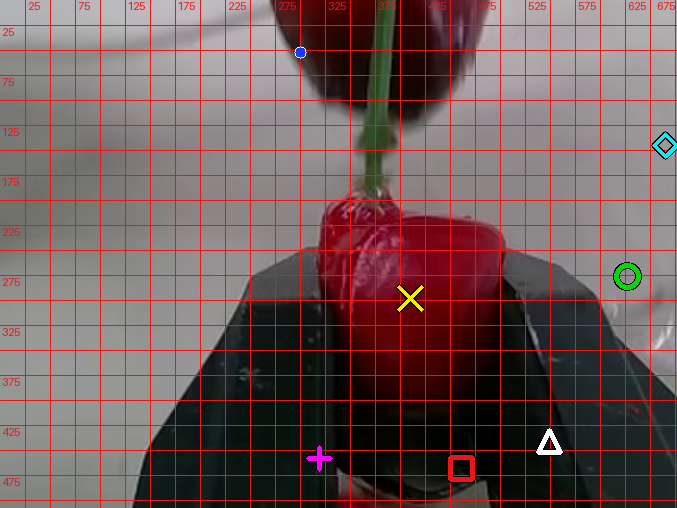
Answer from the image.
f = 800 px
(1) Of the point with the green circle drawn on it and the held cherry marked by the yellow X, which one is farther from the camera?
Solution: The point with the green circle drawn on it is further.
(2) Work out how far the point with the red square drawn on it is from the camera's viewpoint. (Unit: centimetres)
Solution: Approximately 8.2 cm.
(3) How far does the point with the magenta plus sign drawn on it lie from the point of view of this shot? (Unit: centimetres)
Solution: Around 6.2 cm.
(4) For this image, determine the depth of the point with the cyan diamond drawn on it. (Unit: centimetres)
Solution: Looks like 26.6 cm.
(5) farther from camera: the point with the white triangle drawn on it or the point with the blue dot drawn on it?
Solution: The more distant is the point with the blue dot drawn on it.
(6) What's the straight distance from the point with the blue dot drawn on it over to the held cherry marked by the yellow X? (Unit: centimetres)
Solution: ~3.6 cm
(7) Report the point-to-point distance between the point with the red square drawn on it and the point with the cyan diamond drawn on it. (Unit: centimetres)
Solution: Straight line: 21.6 cm.
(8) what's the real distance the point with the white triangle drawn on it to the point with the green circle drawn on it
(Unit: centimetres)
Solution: They're about 19.5 cm apart.
